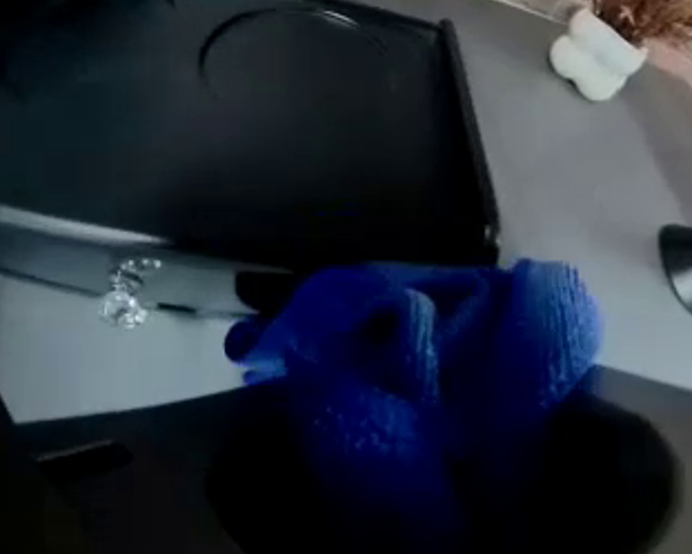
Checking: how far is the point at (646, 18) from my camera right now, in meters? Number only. 0.164
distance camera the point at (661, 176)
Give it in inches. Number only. 9.8
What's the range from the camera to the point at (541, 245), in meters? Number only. 0.198
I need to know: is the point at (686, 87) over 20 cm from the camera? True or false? True
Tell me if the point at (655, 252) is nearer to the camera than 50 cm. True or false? True
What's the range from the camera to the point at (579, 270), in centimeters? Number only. 19.5
